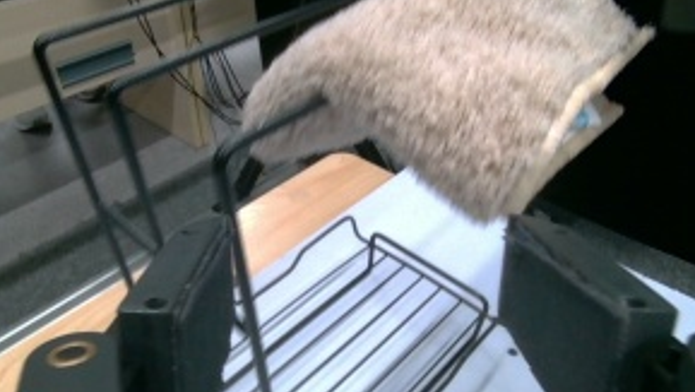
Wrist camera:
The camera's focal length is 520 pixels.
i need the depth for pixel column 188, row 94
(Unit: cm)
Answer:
From the viewpoint of this photo, pixel column 188, row 94 is 158.0 cm away.
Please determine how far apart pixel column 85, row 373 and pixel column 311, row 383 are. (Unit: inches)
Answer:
Straight-line distance, pixel column 85, row 373 to pixel column 311, row 383: 12.7 in.
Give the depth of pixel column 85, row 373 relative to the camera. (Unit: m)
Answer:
Pixel column 85, row 373 is at a depth of 0.060 m.
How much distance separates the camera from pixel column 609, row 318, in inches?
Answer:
From the lens, pixel column 609, row 318 is about 2.9 in away.
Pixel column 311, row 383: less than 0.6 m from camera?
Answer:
yes
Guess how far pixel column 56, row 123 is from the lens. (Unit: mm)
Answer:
Pixel column 56, row 123 appears at a camera distance of 1775 mm.
